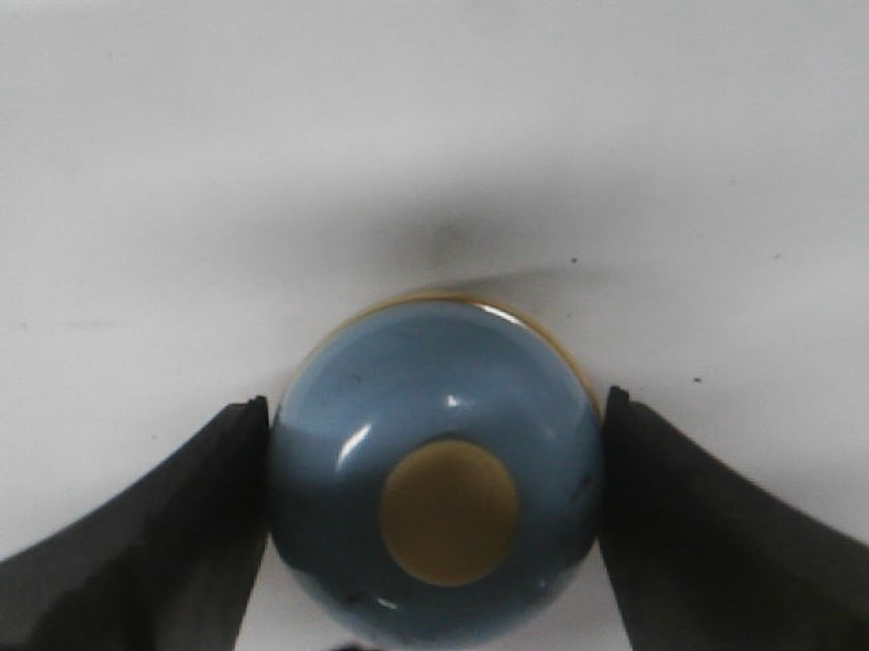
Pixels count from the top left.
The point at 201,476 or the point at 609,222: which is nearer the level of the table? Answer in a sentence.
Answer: It's the point at 609,222.
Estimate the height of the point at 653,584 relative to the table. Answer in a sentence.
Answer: Its height is 64 mm.
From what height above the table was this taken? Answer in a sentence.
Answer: It's 156 mm up.
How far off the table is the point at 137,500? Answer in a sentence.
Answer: It's 73 mm up.
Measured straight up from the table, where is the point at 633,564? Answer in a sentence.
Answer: Its height is 58 mm.
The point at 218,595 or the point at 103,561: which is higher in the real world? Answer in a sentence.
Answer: The point at 103,561 is higher.
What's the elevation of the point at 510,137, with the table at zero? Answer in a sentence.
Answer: Its height is 0 mm.
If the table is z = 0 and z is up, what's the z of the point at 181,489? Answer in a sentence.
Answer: It's 70 mm up.
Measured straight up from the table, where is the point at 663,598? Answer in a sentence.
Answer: It's 66 mm up.
